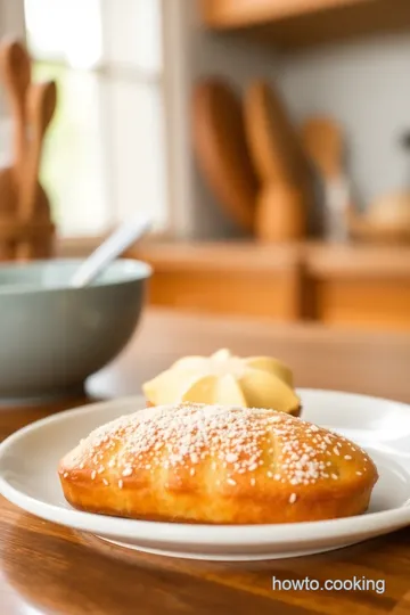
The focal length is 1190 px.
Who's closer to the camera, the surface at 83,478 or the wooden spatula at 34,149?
Should be the surface at 83,478.
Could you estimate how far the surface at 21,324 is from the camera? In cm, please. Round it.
That's 139 centimeters.
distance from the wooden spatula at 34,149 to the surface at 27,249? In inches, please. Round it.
That's roughly 6 inches.
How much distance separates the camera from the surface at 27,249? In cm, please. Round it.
Roughly 182 centimeters.
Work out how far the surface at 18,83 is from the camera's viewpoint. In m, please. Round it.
Roughly 1.87 meters from the viewpoint.
